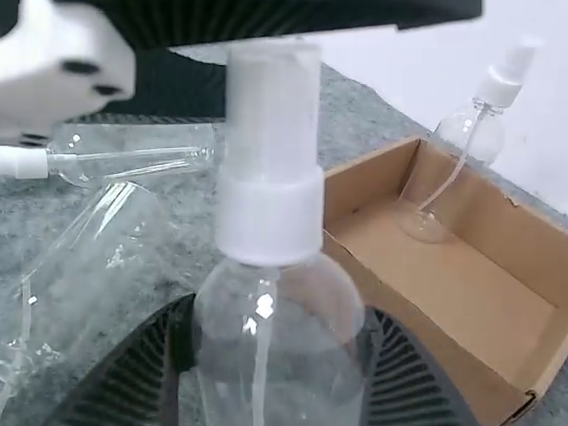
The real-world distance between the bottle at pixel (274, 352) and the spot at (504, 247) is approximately 28.6 cm.
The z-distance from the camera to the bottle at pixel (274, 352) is 11.0 cm.
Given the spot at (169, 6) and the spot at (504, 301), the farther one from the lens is the spot at (504, 301).
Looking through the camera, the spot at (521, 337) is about 30.2 cm away.
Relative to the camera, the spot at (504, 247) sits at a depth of 34.6 cm.
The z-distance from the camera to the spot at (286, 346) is 11.0 cm.
